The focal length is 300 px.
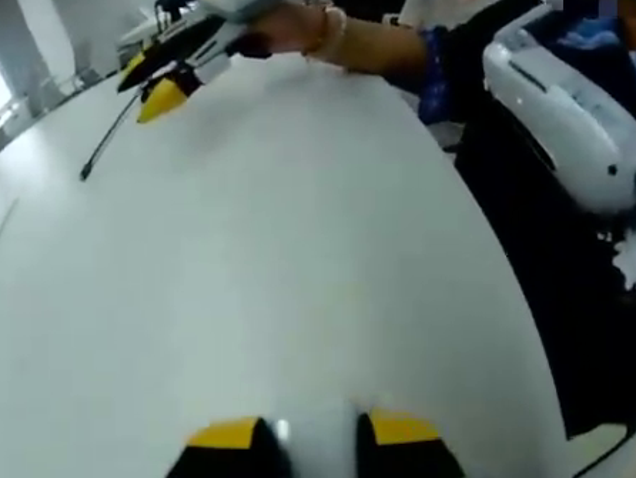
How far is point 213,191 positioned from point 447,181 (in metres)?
0.175

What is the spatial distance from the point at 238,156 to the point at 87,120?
423mm

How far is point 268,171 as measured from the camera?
0.226 m

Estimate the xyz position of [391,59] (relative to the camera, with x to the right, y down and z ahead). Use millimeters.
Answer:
(90, -222, 313)

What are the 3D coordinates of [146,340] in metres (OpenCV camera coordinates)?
(-0.103, 0.058, 0.151)

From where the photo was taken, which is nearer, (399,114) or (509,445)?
(509,445)

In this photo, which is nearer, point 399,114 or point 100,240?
point 100,240

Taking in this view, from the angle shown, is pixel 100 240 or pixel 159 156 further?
pixel 159 156

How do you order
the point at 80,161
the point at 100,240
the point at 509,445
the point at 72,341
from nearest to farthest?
the point at 509,445 < the point at 72,341 < the point at 100,240 < the point at 80,161

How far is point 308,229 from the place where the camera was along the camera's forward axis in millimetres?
189

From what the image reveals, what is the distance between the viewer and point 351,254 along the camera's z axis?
174mm

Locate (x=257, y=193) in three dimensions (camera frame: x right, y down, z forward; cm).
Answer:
(-4.3, -3.3, 21.3)

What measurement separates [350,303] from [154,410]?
0.124m

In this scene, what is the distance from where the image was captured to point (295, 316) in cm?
15.4

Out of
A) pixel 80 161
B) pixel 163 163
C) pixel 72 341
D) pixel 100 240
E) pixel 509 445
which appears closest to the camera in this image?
pixel 509 445

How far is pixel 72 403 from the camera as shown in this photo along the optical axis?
0.407 feet

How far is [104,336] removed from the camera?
6.03 inches

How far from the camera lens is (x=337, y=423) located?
8.9 cm

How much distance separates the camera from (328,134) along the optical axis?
0.250 metres

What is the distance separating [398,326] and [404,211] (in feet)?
0.257

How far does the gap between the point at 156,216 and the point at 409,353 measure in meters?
0.203

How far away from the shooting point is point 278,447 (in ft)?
0.279
